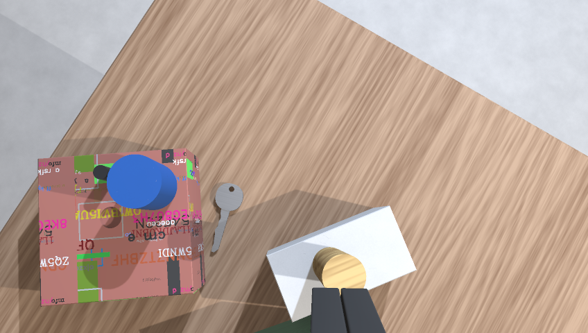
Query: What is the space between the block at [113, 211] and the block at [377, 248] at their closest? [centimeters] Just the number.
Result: 4.6
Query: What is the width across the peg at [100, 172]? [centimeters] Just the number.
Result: 0.8
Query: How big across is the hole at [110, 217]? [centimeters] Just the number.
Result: 1.3
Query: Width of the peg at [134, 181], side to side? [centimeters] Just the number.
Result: 3.0
